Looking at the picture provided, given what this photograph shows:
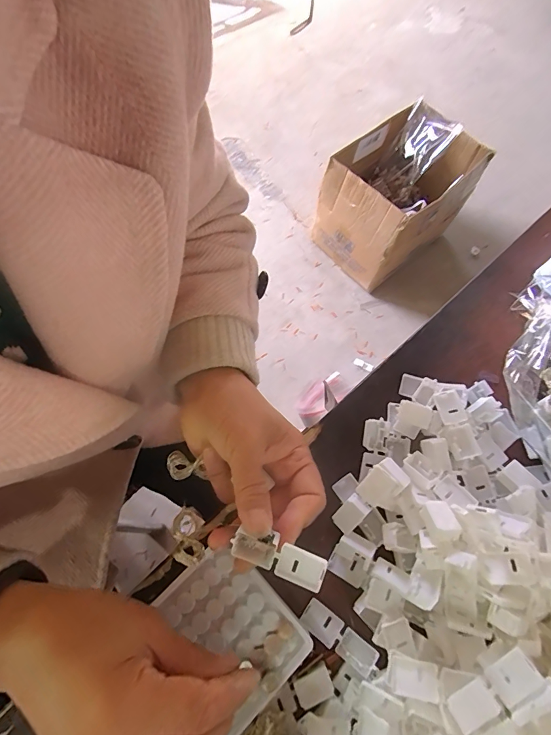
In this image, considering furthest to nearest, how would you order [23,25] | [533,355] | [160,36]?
1. [533,355]
2. [160,36]
3. [23,25]

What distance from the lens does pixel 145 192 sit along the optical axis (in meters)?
0.215

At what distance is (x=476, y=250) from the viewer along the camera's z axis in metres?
1.305

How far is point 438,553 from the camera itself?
252mm

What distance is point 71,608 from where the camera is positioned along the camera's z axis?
0.212m

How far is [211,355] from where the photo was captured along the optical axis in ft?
0.930

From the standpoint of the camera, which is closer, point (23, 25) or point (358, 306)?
point (23, 25)

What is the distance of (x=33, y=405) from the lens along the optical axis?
197 mm

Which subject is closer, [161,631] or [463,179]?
[161,631]

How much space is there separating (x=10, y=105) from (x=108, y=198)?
59 millimetres

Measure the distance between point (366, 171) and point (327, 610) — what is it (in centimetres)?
121.0

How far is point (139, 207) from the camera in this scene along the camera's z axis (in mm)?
216

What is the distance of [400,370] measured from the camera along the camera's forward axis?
35.0 centimetres

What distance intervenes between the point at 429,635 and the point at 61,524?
0.332 meters

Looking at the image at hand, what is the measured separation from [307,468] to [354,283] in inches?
40.76

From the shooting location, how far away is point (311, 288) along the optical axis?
1.200 m

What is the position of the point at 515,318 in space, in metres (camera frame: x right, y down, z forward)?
(0.236, -0.048, 0.378)

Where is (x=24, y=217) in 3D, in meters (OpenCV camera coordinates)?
(-0.108, -0.065, 0.165)

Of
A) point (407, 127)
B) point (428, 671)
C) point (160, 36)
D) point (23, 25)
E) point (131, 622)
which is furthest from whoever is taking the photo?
point (407, 127)

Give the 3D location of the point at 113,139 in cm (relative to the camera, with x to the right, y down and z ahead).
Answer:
(-8.5, -12.0, 20.2)

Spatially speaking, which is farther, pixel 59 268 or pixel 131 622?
pixel 131 622

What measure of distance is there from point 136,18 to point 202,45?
41 mm

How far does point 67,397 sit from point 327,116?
161.9 centimetres
